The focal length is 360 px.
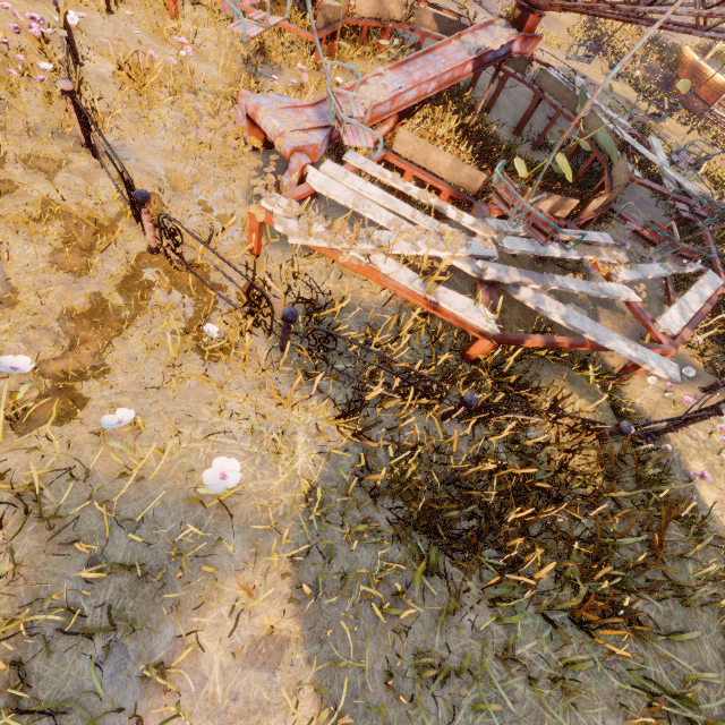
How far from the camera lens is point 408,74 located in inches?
232

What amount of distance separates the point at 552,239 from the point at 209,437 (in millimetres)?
4361

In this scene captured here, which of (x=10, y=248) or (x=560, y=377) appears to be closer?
(x=10, y=248)

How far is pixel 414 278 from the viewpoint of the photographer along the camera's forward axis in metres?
4.31

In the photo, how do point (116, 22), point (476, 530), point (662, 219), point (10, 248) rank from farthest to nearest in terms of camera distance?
point (662, 219) > point (116, 22) > point (10, 248) > point (476, 530)

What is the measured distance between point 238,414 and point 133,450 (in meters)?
0.89

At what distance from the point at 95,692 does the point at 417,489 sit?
2.59 metres

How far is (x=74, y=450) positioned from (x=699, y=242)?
14206 mm

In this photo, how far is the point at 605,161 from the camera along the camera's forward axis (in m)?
8.30

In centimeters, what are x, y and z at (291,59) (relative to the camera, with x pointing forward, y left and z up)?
(720, 141, 602)

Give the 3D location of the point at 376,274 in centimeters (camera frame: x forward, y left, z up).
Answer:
(421, -16, 102)

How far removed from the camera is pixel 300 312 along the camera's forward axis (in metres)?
4.41

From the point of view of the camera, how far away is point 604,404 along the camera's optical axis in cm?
491

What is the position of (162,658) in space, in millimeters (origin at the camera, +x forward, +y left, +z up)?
(2426, 1338, -1982)

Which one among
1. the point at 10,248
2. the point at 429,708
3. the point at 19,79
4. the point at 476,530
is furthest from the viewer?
the point at 19,79

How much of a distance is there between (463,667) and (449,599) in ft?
1.51

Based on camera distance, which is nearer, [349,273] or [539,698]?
[539,698]

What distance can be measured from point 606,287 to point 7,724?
7.40 m

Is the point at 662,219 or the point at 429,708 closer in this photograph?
the point at 429,708

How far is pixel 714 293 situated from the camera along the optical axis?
21.7 ft

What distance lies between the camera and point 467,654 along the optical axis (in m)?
2.67

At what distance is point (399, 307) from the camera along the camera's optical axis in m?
4.48

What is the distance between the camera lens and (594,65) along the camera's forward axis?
16.2 m
